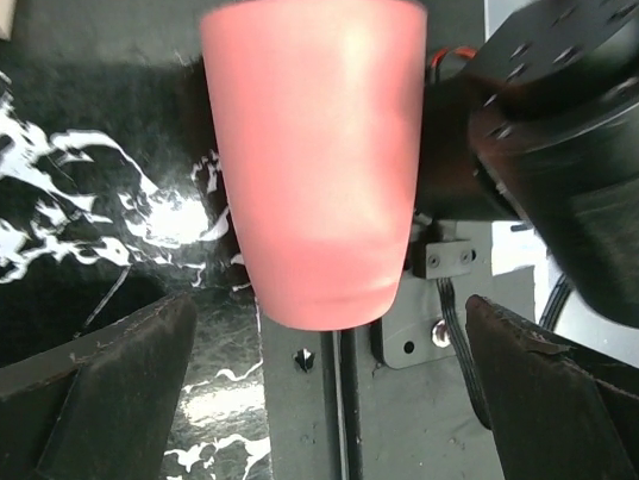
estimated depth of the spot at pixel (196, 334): 0.190 m
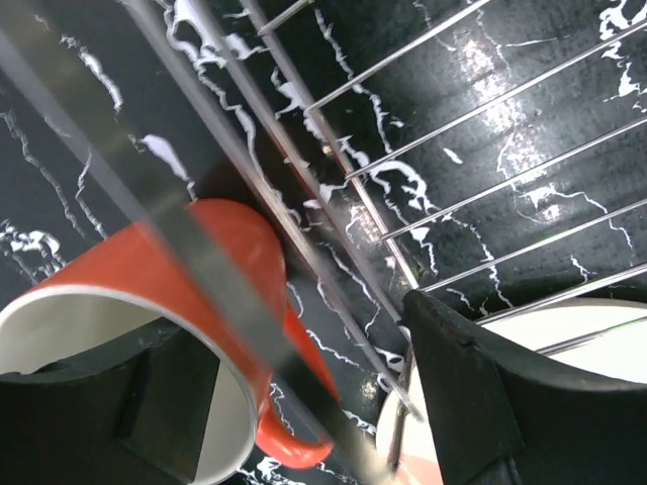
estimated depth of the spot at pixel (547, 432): 0.062 m
